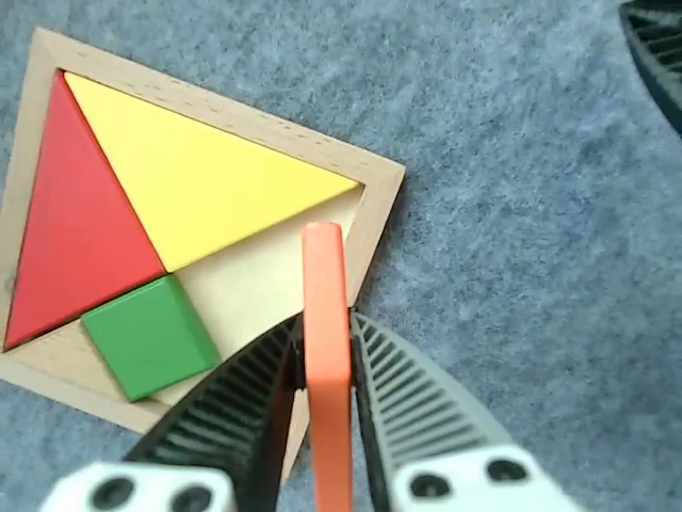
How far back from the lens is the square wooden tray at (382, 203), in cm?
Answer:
14.8 centimeters
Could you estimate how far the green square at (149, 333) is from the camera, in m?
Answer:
0.164 meters
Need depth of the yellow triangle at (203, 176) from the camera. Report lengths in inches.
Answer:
5.9 inches
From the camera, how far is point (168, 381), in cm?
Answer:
16.8 centimeters
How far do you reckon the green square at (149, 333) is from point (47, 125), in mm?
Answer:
74 millimeters
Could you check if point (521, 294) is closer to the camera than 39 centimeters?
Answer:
yes
